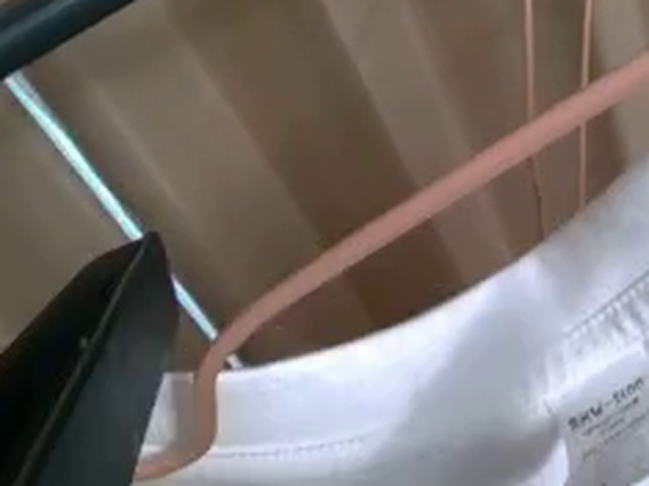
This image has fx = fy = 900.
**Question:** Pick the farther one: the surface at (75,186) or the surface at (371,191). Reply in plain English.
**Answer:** The surface at (371,191) is the more distant one.

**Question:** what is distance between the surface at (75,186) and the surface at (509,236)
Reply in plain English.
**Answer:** ~37.3 cm

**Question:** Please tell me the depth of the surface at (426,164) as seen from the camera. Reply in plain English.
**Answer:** 71.0 cm.

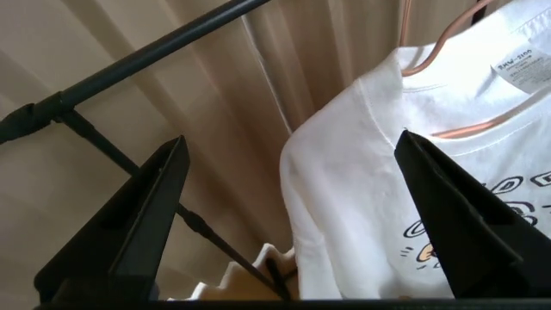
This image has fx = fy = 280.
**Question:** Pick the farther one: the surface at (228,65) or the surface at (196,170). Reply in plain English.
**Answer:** The surface at (196,170) is the more distant one.

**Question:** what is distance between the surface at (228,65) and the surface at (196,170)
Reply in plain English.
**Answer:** ~31.1 cm

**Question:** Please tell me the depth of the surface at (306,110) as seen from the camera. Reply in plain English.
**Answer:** 79.7 cm.

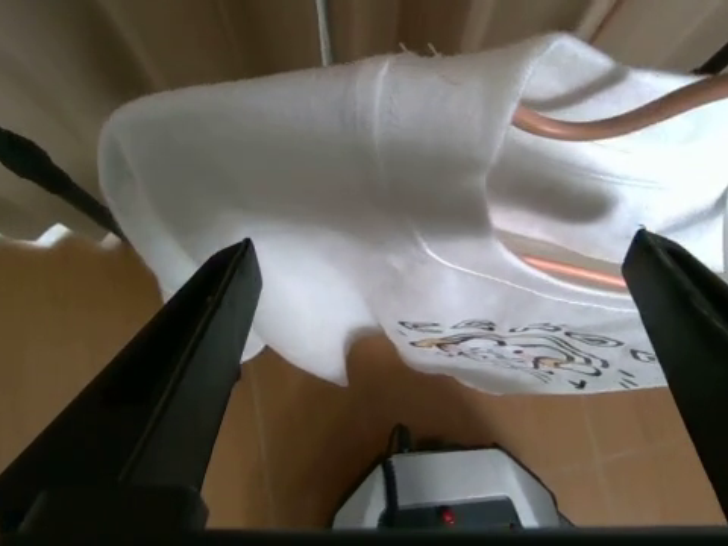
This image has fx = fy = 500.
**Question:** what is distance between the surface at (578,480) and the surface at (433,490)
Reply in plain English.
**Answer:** ~49.3 cm

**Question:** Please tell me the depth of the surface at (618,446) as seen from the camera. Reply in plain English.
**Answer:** 123.0 cm.

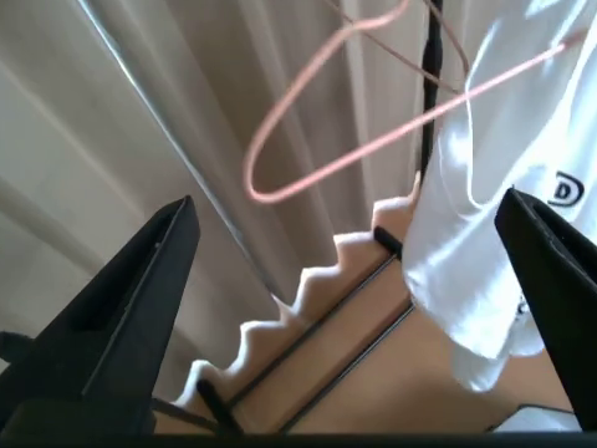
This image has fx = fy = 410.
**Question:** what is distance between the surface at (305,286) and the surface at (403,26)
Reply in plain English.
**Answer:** ~86.8 cm

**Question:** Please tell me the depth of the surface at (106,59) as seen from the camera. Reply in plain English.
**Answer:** 54.3 cm.

